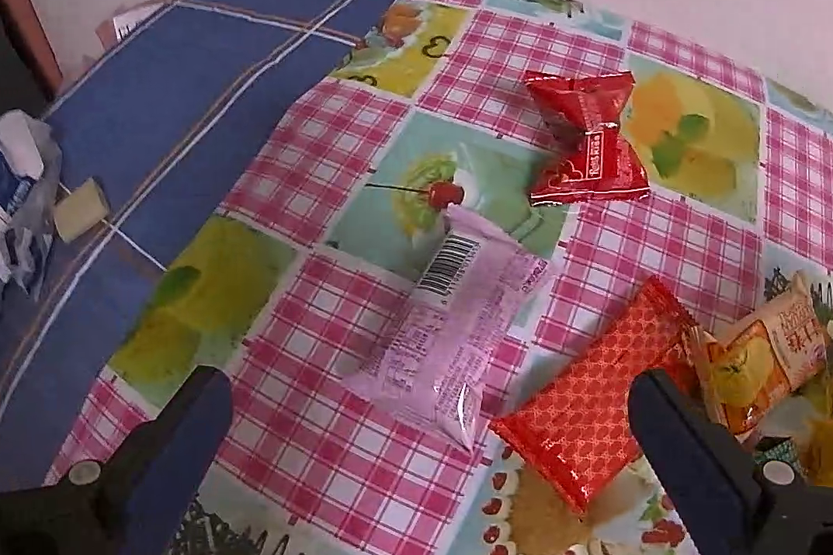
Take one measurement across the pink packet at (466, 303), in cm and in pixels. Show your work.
Real size ≈ 9.4 cm
Opposite edges: (405, 418), (505, 233)
Size in the image = √((505 − 405)² + (418 − 233)²) = 210 px
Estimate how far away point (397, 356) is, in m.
0.19
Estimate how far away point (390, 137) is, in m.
0.30
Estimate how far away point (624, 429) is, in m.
0.19
